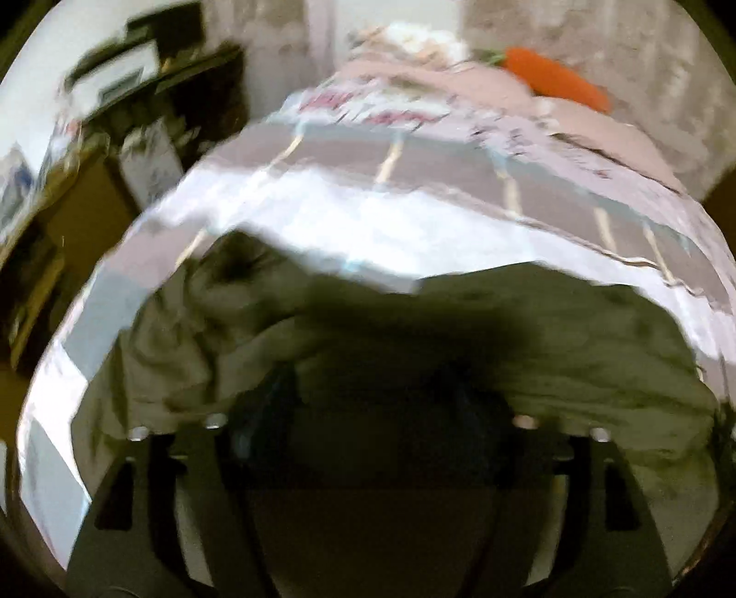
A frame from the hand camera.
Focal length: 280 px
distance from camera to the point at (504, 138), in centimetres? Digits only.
56.9
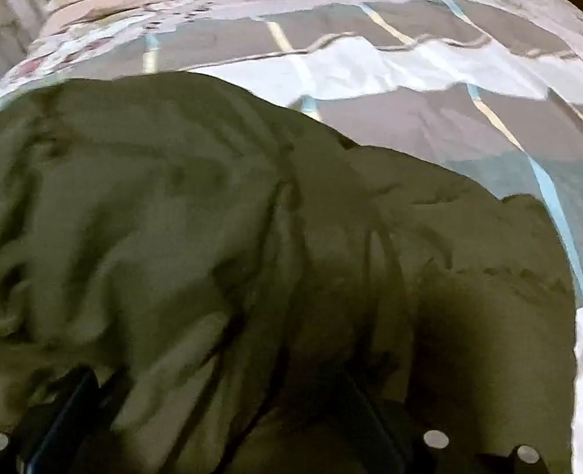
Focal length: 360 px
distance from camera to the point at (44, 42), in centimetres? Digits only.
87.1
